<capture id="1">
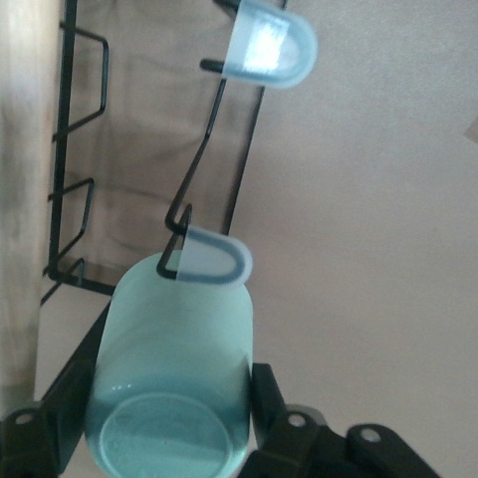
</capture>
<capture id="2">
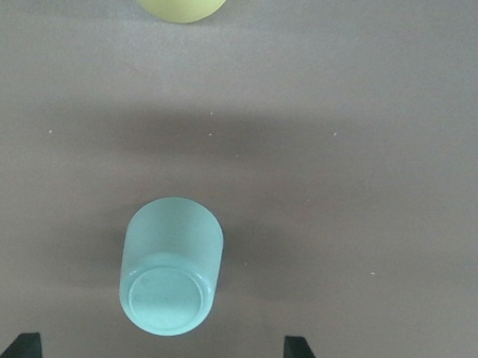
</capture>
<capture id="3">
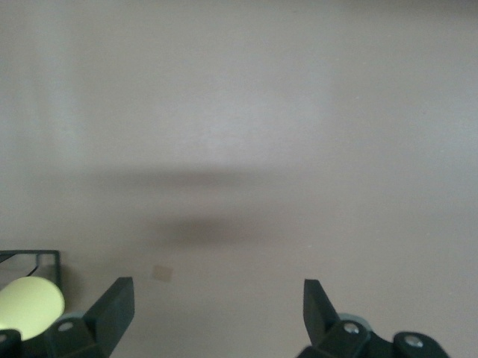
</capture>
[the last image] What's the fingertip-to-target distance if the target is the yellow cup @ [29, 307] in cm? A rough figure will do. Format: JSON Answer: {"answer_cm": 32}
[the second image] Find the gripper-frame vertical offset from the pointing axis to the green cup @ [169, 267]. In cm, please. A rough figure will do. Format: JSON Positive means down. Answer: {"down_cm": -1}
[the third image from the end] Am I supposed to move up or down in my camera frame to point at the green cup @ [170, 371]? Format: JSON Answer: {"answer": "up"}
